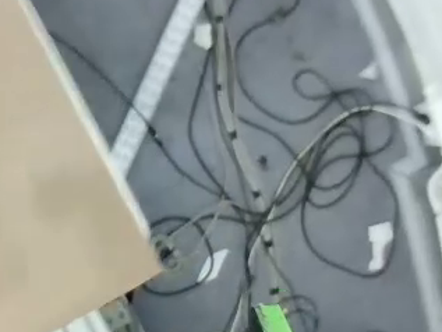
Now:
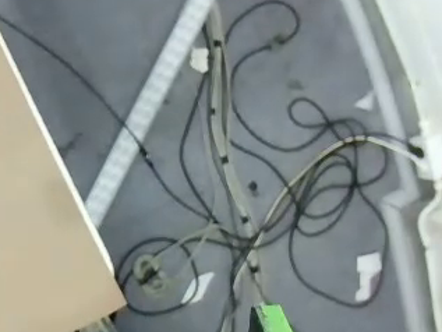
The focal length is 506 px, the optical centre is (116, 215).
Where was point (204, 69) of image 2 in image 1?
[208, 45]
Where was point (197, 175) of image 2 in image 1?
[206, 151]
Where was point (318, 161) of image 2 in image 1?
[325, 132]
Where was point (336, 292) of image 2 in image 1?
[349, 262]
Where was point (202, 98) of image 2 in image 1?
[208, 74]
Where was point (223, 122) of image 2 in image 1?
[230, 97]
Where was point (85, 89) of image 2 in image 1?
[90, 71]
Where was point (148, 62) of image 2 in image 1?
[151, 40]
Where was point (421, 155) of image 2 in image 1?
[427, 122]
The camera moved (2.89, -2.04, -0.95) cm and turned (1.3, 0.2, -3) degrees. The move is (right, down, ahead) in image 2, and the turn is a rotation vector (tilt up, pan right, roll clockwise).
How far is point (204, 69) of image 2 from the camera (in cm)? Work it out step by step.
Same point in image 1: (208, 45)
Lens distortion: too large to triangulate
Estimated depth ≈ 132.6 cm
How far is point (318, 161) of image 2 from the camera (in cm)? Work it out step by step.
Same point in image 1: (325, 132)
Lens distortion: too large to triangulate
Estimated depth ≈ 140.3 cm
